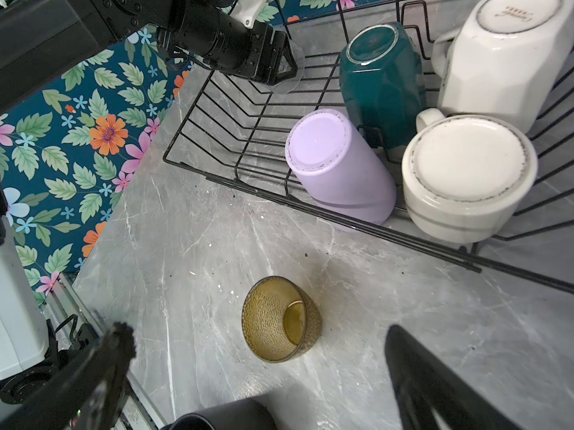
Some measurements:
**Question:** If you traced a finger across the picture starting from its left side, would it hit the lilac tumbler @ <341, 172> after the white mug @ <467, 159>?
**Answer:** no

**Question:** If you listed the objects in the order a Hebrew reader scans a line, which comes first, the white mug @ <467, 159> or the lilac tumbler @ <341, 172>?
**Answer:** the white mug

